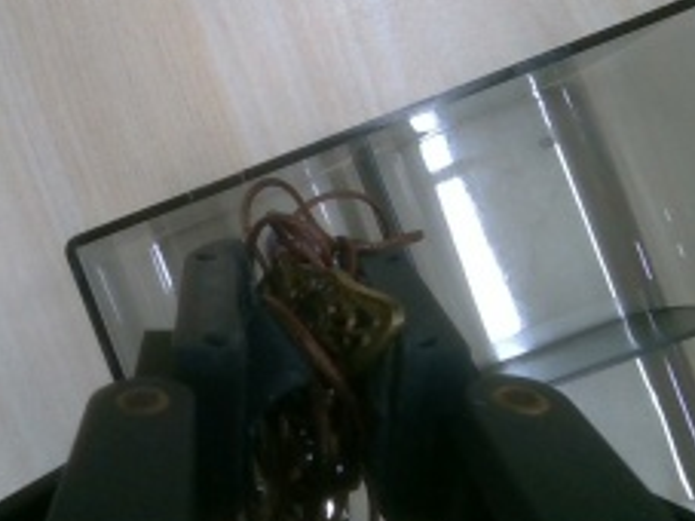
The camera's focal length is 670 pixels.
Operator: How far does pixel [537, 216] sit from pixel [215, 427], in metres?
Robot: Straight-line distance, pixel [215, 427] to pixel [537, 216]: 0.118 metres.
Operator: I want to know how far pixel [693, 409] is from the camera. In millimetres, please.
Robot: Pixel [693, 409] is at a depth of 179 millimetres.
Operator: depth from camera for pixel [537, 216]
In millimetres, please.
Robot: Relative to the camera, pixel [537, 216] sits at a depth of 172 millimetres.
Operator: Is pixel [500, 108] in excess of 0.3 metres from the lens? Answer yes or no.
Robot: No.
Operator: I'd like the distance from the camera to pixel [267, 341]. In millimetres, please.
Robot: In this image, the depth of pixel [267, 341] is roughly 90 millimetres.
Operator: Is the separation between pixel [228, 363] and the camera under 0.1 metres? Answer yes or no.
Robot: Yes.
